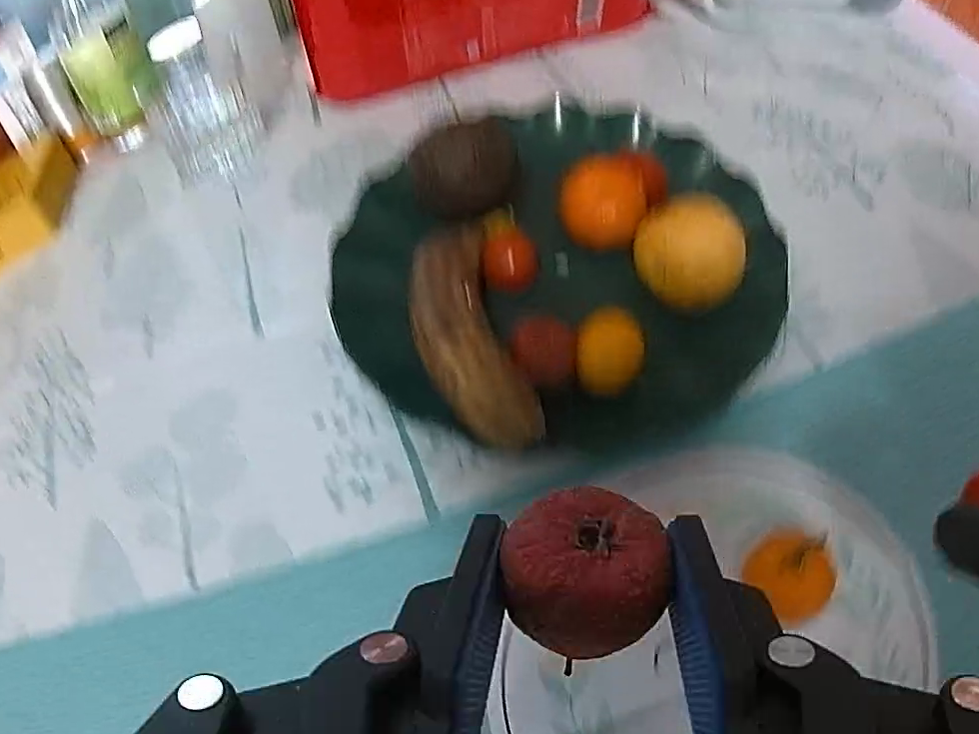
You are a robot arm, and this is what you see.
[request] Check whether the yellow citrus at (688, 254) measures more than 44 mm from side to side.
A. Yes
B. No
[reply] A.
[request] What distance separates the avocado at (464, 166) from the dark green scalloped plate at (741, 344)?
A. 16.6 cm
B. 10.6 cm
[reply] A.
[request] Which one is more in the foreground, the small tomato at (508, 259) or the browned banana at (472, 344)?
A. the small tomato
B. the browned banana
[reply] B.
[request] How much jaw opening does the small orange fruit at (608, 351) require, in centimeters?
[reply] 3.1 cm
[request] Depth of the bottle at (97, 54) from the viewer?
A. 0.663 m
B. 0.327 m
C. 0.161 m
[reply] B.
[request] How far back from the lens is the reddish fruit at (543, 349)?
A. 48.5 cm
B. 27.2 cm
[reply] B.
